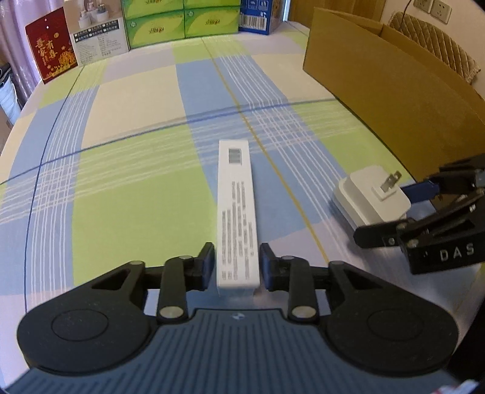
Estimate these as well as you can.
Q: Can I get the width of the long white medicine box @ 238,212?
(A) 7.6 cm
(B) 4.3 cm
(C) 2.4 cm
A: (C) 2.4 cm
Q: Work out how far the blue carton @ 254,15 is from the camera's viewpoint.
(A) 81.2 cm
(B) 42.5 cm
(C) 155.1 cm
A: (B) 42.5 cm
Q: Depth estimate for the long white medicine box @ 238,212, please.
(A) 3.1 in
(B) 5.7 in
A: (B) 5.7 in
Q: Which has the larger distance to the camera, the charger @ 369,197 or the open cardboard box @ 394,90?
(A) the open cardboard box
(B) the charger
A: (A) the open cardboard box
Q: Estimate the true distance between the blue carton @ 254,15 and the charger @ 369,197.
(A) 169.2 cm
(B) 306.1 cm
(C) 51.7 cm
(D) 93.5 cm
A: (C) 51.7 cm
